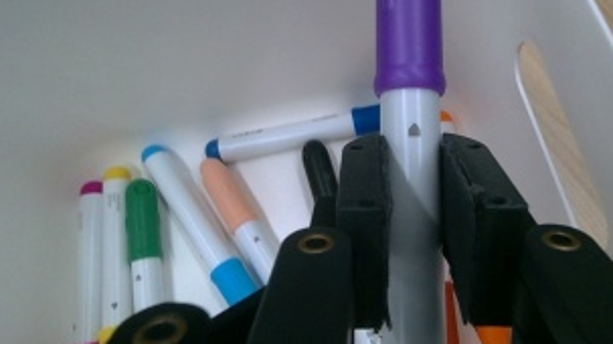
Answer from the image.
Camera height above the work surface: 24.9 centimeters.
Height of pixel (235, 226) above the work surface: 1.6 centimeters.
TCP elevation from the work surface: 14.3 centimeters.
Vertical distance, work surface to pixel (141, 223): 1.8 centimeters.
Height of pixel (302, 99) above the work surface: 1.8 centimeters.
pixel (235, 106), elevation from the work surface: 2.4 centimeters.
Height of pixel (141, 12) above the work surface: 10.4 centimeters.
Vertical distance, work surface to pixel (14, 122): 6.5 centimeters.
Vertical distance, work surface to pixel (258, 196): 0.0 centimeters.
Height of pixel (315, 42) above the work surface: 6.2 centimeters.
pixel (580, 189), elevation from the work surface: 0.0 centimeters.
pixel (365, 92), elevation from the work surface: 1.5 centimeters.
